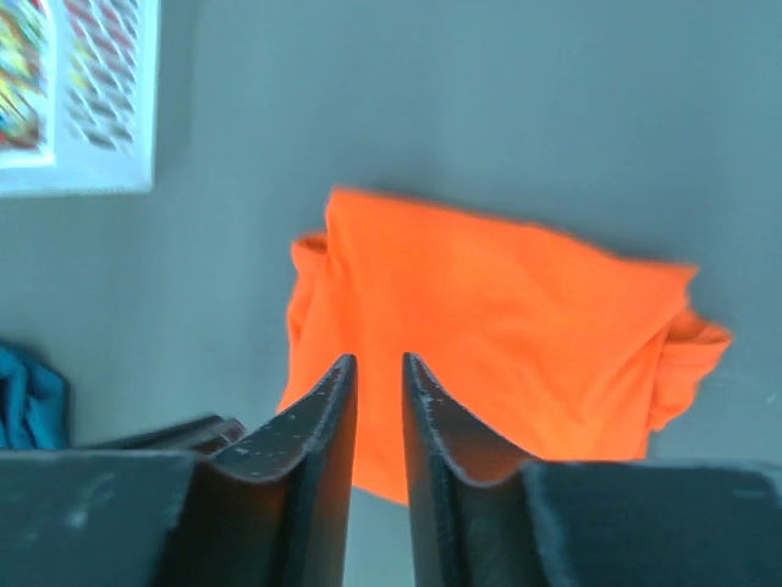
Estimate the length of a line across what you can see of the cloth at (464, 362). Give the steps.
Physical span: about 25.7 cm
Edge pixels: (288, 328), (688, 407)
Span in the image = sqrt((688 - 288)^2 + (407 - 328)^2) = 408 px
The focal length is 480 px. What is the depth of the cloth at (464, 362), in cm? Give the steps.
Distance = focal length * physical span / span in the image = 480 * 25.7 / 408 = 30.2 cm
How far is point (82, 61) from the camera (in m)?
0.343
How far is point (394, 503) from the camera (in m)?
0.335
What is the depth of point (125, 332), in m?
0.410
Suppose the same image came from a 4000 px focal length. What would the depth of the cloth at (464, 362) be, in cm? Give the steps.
Distance = focal length * physical span / span in the image = 4000 * 25.7 / 408 = 252.0 cm
